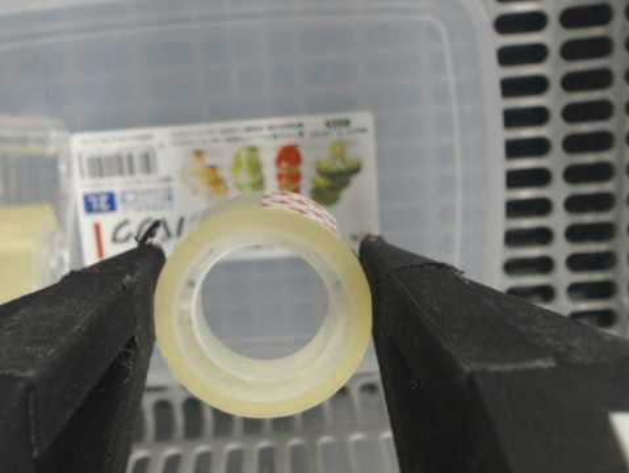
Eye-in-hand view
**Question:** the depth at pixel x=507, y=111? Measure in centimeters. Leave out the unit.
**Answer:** 39.4

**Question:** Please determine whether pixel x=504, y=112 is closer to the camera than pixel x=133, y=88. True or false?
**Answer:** false

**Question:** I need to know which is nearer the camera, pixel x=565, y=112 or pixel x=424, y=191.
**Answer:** pixel x=424, y=191

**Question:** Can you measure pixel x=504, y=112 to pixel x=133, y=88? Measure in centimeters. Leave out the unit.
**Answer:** 17.8

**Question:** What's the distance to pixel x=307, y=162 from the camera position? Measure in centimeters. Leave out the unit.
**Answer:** 31.5

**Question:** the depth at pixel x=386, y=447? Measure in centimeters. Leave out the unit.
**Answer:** 36.1

